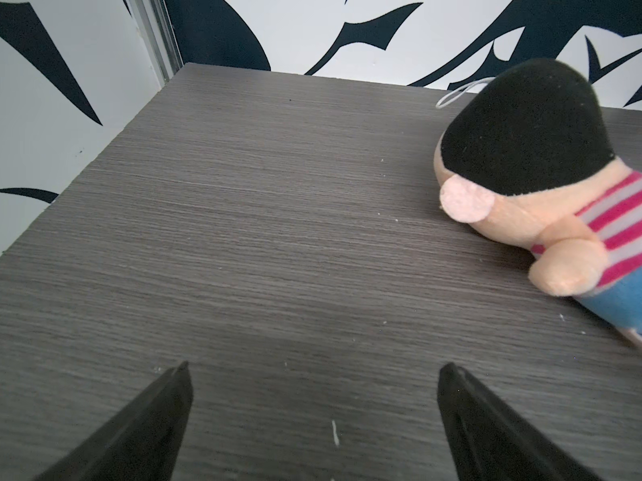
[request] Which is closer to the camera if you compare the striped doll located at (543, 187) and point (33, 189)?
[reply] The striped doll located at (543, 187), I think.
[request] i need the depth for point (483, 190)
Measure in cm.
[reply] Roughly 16.8 cm.
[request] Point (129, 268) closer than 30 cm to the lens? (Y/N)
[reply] Y
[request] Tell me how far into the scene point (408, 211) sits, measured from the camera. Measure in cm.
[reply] Close to 22.7 cm.
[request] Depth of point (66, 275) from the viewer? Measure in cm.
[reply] It's 17.6 cm away.
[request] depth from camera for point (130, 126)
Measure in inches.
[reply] Point (130, 126) sits about 11.3 in away.
